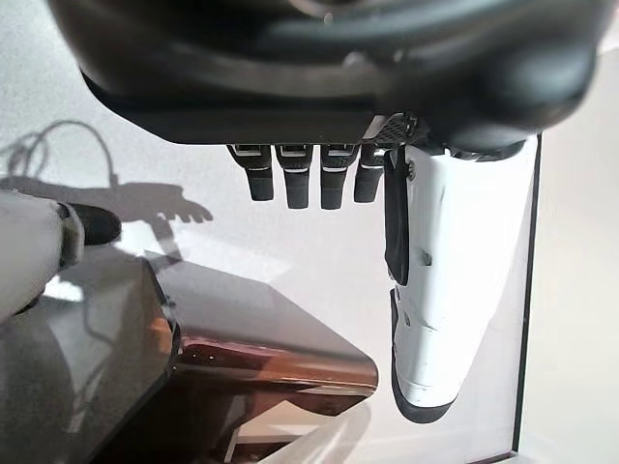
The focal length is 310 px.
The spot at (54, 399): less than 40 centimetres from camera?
no
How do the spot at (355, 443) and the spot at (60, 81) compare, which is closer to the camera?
spot at (60, 81)
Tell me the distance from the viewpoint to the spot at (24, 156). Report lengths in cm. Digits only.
48.6
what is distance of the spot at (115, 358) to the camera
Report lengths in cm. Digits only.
55.7
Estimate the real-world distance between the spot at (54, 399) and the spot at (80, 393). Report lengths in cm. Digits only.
3.5
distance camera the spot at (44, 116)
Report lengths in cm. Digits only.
50.0
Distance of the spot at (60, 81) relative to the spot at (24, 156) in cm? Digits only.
13.5
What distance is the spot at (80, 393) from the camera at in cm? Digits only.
52.5
